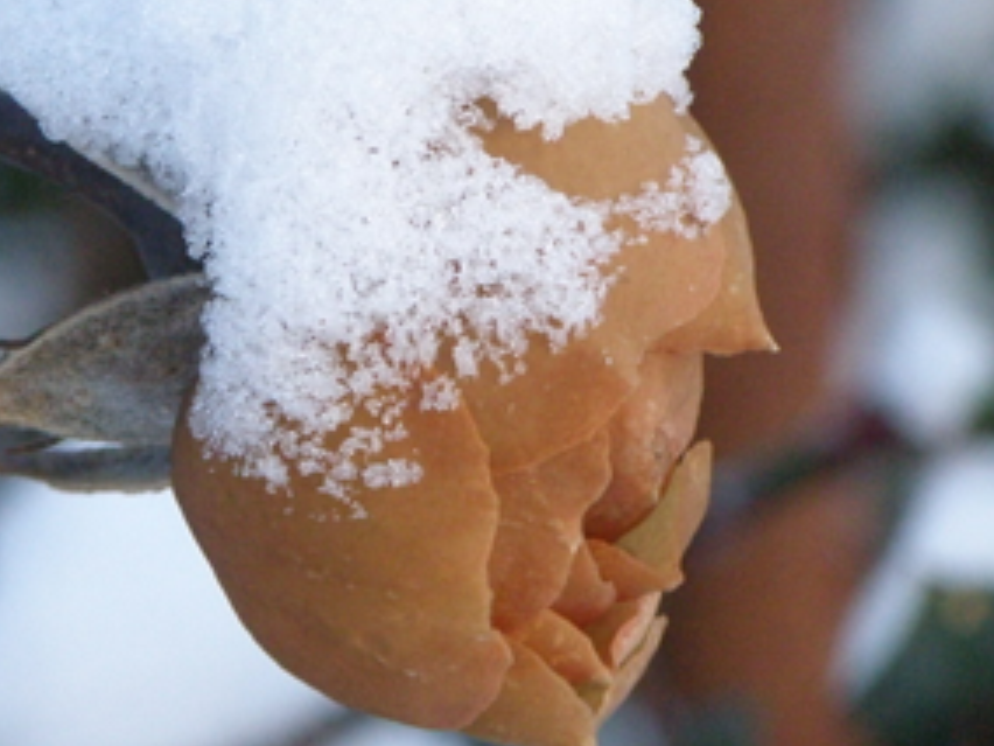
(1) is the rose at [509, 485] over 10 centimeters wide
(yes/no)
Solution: No
